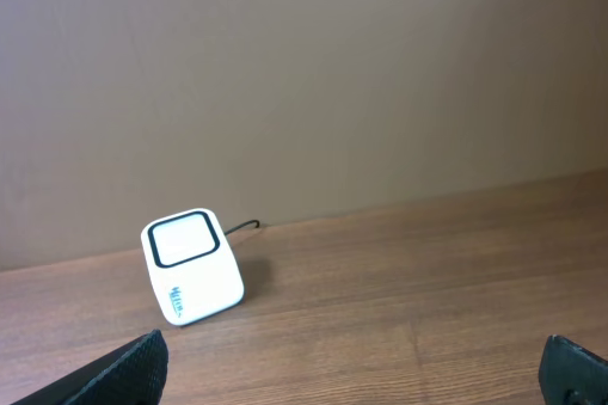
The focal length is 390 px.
[request] Given the gripper's current pointing direction, how far ahead of the fingertips is the scanner @ (190, 265) (millimeters)?
[reply] 292 millimeters
[request] The scanner @ (190, 265), relative to the gripper: left side or right side?
[reply] left
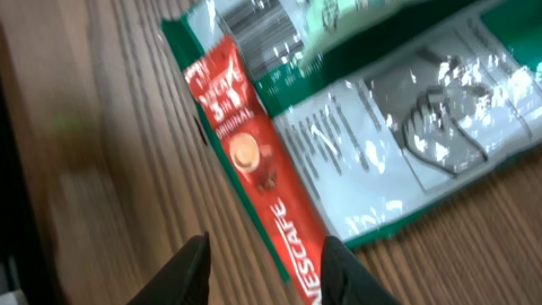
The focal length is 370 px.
[request] Given the gripper's current pointing direction, how far ahead of the fingertips is the Nescafe stick @ (254, 162) (millimeters)?
[reply] 63 millimeters
[request] The green pack @ (421, 137), relative to the gripper: left side or right side?
[reply] right
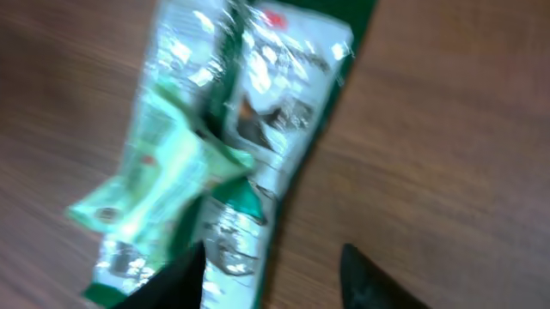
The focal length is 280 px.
[request] Given the gripper's current pointing direction, how far ahead of the fingertips is the foil packet @ (259, 112) (millimeters)?
[reply] 102 millimeters
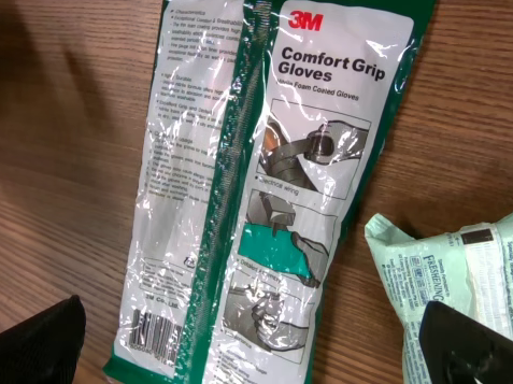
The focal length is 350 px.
[request] Given the gripper's current pointing direction, how far ahead of the fingertips is the barcode @ (151, 343) (millimeters)?
[reply] 95 millimeters
